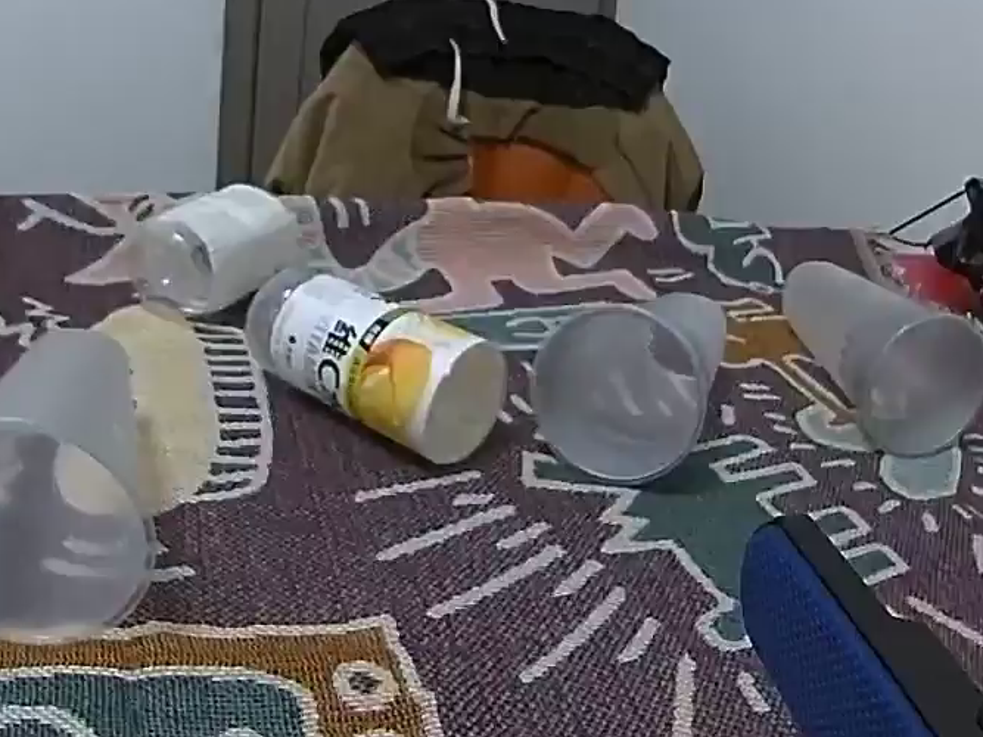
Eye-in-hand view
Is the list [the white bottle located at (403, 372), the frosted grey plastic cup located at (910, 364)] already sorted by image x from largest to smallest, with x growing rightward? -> no
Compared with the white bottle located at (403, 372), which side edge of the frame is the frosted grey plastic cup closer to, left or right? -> right
